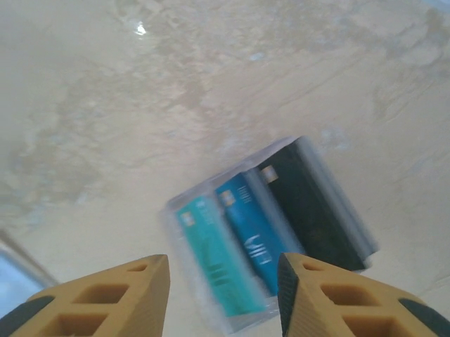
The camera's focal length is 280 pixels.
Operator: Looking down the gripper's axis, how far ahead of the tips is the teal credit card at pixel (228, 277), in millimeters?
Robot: Approximately 70 mm
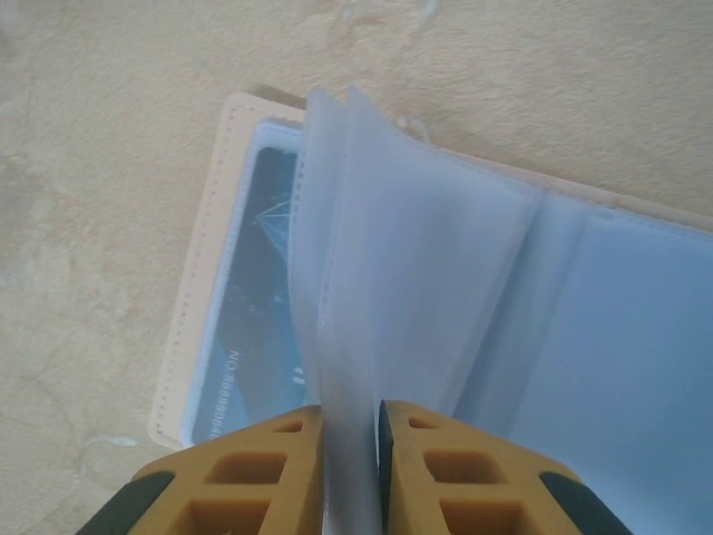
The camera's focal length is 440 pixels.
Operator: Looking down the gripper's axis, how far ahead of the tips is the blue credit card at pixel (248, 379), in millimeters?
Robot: Approximately 24 mm
